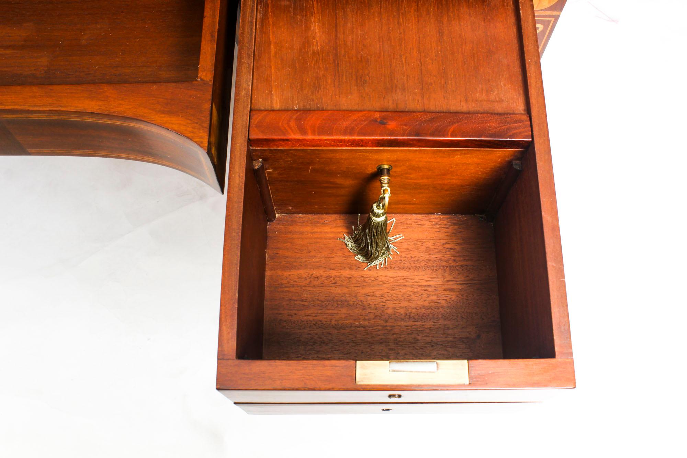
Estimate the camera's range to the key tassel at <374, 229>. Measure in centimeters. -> Maybe 83.7 cm.
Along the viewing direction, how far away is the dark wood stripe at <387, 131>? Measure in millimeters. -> 751 mm or so.
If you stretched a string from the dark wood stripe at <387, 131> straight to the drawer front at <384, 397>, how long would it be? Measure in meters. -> Close to 0.220 m.
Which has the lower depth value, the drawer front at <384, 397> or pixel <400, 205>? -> It's the drawer front at <384, 397>.
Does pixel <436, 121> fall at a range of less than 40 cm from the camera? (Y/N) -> N.
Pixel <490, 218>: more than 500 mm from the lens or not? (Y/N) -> Y.
